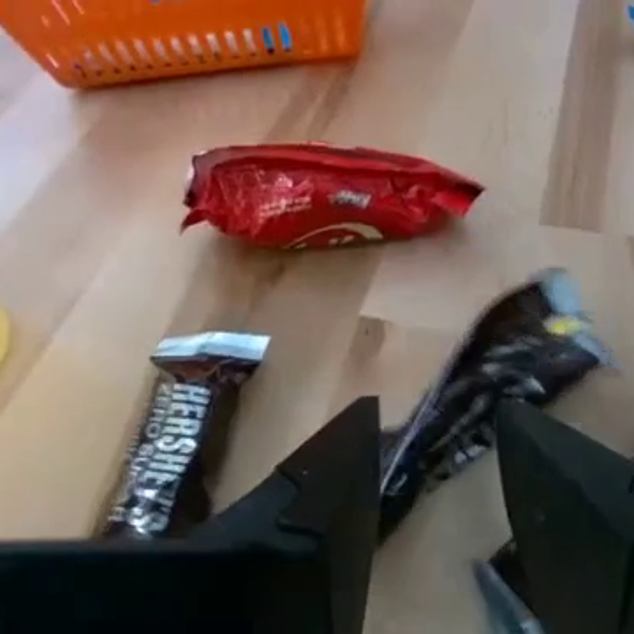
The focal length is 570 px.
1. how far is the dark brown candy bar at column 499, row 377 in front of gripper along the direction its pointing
2.3 cm
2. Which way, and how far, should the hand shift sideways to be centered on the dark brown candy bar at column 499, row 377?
1.5 cm right
